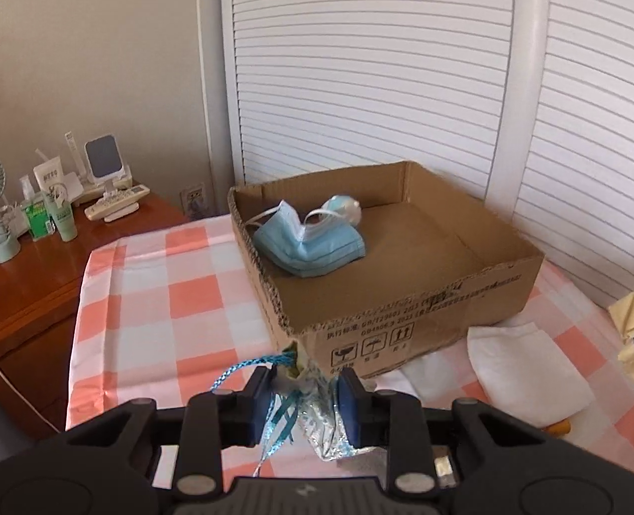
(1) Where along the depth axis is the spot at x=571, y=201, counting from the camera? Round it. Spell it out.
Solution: forty-four centimetres
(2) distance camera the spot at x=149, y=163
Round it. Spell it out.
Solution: ninety-two centimetres
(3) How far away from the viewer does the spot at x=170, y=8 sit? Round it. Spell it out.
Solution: seventy-five centimetres
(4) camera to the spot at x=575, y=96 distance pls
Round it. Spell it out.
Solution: thirty-seven centimetres
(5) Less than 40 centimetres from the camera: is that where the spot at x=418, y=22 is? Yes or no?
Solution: no
